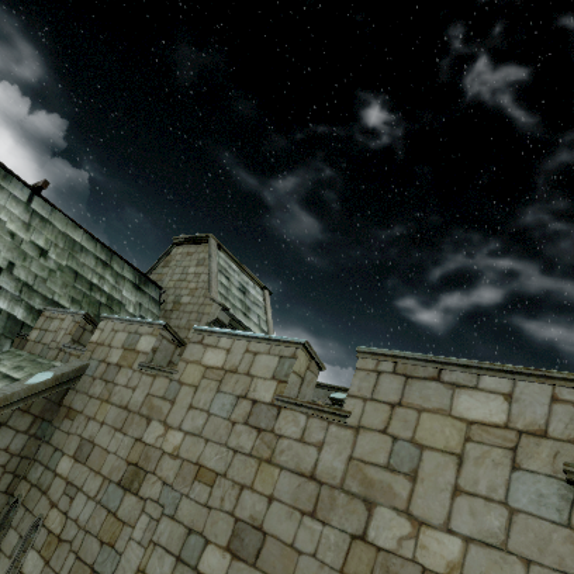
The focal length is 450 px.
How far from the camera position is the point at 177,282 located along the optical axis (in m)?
18.6

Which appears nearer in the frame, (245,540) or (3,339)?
(245,540)

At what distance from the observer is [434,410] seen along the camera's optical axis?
4.89 metres

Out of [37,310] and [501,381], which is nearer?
[501,381]

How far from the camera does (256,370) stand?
646 centimetres

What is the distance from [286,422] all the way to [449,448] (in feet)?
6.47

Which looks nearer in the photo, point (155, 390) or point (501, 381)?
point (501, 381)

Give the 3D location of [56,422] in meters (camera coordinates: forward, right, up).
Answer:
(8.41, -4.54, -2.69)

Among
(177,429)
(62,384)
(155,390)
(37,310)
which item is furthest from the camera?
(37,310)

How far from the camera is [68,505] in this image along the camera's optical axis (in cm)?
695

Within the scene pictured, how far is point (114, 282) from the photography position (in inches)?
644

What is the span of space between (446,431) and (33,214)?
1432 cm

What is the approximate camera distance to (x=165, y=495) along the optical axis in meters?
6.07

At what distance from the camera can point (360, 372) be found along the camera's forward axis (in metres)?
5.58

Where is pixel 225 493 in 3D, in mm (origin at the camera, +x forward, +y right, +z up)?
(5601, -797, -2625)

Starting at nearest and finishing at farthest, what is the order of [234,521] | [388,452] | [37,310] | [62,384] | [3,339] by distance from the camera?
[388,452] < [234,521] < [62,384] < [3,339] < [37,310]

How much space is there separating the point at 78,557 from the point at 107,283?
11.1 m

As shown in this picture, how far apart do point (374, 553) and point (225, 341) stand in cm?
372

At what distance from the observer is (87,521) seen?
654 centimetres

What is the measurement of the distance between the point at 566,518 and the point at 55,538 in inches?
271

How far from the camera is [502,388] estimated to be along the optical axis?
15.3 feet

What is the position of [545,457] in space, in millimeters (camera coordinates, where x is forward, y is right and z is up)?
(4164, 2242, -1517)

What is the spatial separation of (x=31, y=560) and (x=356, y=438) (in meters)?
5.71
